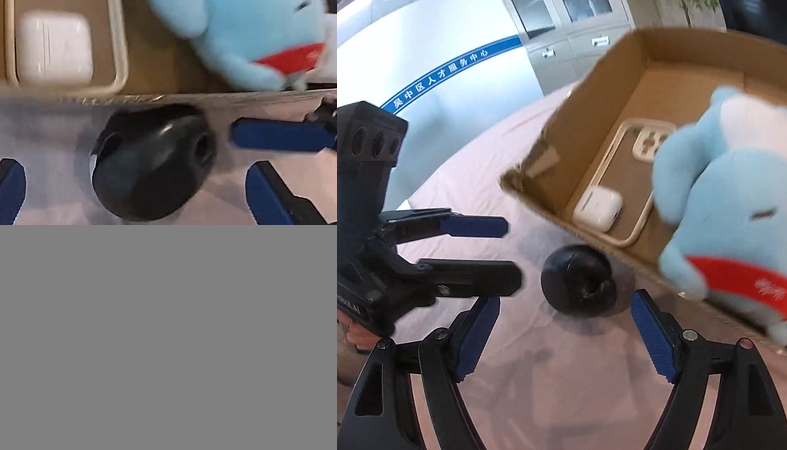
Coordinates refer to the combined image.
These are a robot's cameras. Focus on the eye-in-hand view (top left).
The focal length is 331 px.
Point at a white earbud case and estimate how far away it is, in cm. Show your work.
Pixel: (55, 46)
Edges: (18, 47), (92, 48)
Span in the image = sqrt((92 - 18)^2 + (48 - 47)^2) = 74 px
Actual span: about 4.1 cm
Distance = focal length * actual span / span in the image = 331 * 4.1 / 74 = 18.3 cm
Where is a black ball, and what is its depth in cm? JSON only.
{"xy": [151, 169], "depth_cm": 13.6}
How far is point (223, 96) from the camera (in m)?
0.151
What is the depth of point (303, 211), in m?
0.084
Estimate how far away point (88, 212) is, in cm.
16.1
